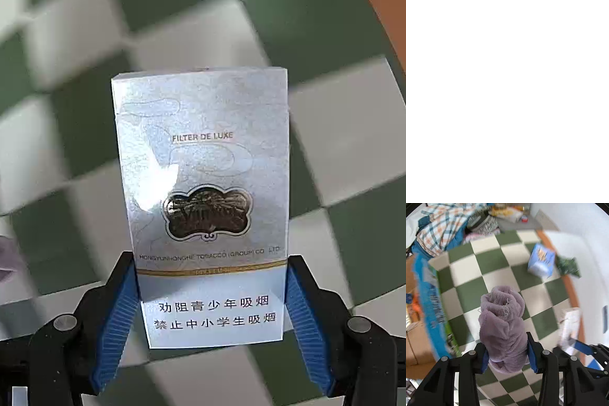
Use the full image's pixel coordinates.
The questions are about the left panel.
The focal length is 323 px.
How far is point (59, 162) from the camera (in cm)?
24.0
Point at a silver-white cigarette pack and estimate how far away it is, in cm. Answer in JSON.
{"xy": [206, 190], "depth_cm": 11.6}
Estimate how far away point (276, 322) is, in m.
0.128
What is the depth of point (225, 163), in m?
0.115
